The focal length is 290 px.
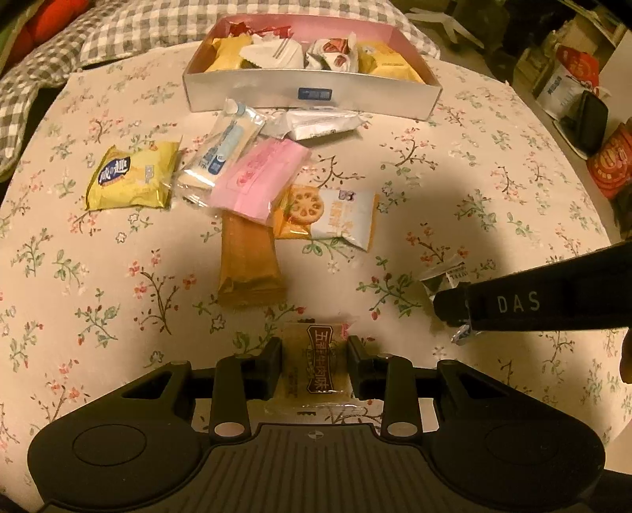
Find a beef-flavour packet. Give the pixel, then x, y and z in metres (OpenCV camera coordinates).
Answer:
(316, 364), at (0.000, 0.043, 0.134)

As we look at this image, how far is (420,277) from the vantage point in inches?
7.06

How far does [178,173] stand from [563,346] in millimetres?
354

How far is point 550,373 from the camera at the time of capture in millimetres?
177

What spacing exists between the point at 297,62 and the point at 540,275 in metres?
0.279

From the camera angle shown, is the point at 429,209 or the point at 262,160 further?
the point at 429,209

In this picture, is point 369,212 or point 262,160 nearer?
point 262,160

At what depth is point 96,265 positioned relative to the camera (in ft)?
0.571

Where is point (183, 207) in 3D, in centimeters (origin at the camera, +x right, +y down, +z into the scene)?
(-10.1, -4.9, 20.3)

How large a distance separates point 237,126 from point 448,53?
1584 millimetres

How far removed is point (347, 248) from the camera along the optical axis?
0.202 m

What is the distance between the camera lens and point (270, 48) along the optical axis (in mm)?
216

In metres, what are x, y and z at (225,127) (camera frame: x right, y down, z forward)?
(-0.075, -0.118, 0.212)

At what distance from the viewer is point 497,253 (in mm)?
216

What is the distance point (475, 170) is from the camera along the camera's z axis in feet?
0.838

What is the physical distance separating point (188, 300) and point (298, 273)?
74mm

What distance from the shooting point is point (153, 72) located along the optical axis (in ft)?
0.887

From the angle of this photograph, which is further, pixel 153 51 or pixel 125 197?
pixel 153 51
